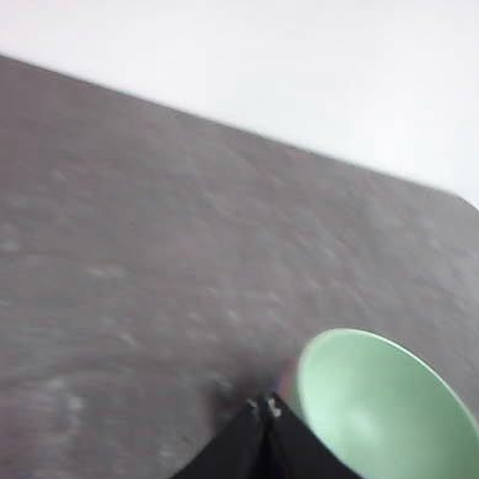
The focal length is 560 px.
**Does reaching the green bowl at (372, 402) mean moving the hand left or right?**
right

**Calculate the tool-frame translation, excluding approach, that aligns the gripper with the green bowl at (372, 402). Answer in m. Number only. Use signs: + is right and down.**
0.082, 0.152

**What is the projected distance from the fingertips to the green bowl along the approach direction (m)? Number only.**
0.258

